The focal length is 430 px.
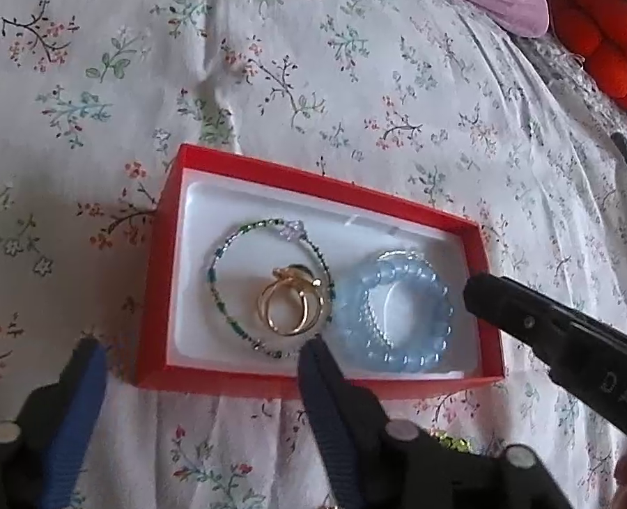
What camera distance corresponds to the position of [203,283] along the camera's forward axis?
0.167 meters

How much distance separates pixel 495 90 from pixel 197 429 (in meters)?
0.423

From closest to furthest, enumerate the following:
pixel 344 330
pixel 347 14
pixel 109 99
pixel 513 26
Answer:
pixel 344 330
pixel 109 99
pixel 347 14
pixel 513 26

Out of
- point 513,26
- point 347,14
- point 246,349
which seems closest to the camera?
point 246,349

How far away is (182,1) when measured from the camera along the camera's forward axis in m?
0.247

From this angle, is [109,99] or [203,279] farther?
[109,99]

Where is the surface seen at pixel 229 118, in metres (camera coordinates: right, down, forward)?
(-0.049, -0.084, 0.250)

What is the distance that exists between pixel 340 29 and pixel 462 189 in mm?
158

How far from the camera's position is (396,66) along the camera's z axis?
34.0 cm

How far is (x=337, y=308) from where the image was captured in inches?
7.63

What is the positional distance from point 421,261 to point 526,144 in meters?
0.284

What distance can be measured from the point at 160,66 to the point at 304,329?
18.8 cm

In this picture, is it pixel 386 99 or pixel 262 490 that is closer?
pixel 262 490

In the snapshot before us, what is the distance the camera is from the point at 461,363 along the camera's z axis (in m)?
0.219

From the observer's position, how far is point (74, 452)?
0.240 feet

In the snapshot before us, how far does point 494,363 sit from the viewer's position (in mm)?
215

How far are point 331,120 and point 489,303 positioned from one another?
17.9 centimetres

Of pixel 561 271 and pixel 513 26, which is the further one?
pixel 513 26

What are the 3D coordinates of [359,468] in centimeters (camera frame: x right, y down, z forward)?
(1.1, 4.0, 7.4)

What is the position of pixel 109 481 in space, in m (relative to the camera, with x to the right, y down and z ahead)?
(-0.078, 0.095, 0.143)

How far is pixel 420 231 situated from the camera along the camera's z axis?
23.7 cm

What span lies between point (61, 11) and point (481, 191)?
34.5cm

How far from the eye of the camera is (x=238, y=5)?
0.267 m
